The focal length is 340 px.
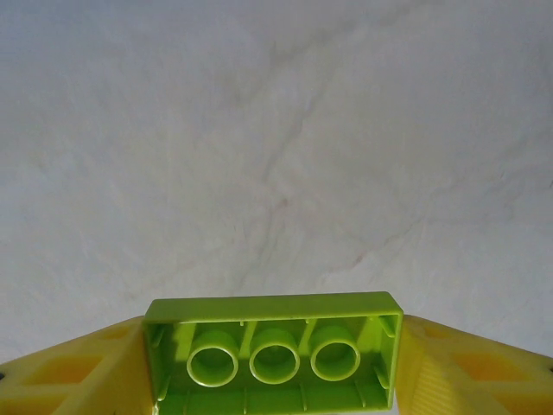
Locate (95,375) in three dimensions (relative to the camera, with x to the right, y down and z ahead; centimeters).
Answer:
(-3.2, 3.1, 6.2)

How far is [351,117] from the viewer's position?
0.640 feet

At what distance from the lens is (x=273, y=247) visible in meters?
0.189

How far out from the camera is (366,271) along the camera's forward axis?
19.7 centimetres

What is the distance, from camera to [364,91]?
7.72 inches

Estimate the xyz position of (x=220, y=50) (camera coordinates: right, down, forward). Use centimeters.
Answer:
(-2.8, -8.7, 18.5)

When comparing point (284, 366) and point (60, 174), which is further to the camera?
point (60, 174)

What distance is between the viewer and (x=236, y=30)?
0.186 meters

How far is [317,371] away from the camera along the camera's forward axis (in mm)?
87

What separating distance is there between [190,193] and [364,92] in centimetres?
11.4

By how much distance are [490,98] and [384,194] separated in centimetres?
9.1

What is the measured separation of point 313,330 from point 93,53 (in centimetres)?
17.7

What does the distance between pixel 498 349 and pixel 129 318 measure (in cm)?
16.7

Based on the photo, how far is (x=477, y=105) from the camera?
0.206m

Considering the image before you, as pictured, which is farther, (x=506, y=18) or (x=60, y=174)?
(x=506, y=18)

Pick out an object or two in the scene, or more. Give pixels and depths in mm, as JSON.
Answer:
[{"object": "held lime brick", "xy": [275, 358], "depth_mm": 91}]

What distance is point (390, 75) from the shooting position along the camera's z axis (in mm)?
198
